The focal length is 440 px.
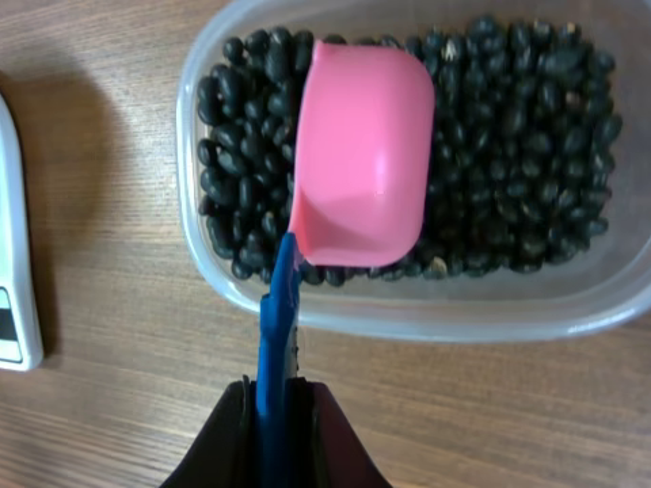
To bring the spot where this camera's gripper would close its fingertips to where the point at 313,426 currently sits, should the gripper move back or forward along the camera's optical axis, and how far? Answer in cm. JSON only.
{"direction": "back", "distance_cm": 2.1}

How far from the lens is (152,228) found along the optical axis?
256 mm

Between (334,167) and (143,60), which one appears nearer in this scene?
(334,167)

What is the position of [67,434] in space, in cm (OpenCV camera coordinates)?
(-18.5, 13.7, 29.6)

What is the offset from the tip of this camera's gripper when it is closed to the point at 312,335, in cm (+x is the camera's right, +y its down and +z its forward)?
(0.3, 1.3, 13.8)

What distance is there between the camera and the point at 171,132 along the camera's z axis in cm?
24.6

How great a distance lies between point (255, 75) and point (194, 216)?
5.6 cm

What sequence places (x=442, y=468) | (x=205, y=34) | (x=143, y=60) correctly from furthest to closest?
(x=143, y=60) → (x=442, y=468) → (x=205, y=34)

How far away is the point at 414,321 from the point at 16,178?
27.2 cm

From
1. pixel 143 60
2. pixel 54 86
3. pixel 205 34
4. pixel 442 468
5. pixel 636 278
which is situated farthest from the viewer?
pixel 54 86

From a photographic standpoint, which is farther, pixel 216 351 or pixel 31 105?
pixel 31 105

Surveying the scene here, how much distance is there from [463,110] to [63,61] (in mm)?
247

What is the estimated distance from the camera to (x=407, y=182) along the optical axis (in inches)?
5.08

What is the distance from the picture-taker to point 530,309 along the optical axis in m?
0.136

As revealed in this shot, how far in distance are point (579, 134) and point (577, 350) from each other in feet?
0.306

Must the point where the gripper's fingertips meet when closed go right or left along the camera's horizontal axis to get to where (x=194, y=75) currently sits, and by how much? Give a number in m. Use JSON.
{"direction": "left", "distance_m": 0.038}

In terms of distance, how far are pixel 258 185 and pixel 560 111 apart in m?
0.110

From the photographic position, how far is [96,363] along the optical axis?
0.919 ft

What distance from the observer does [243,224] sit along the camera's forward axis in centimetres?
15.9

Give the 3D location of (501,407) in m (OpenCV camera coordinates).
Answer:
(0.079, 0.075, 0.209)

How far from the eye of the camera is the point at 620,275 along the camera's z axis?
132 mm

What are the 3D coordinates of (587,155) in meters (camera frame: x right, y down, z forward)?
(0.090, -0.031, 0.161)

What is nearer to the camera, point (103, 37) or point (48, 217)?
point (103, 37)

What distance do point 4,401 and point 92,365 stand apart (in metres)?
0.104

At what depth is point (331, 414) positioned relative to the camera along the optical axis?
3.02 inches

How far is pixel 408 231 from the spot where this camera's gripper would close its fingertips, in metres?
0.065

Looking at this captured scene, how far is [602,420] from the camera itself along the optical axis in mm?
197
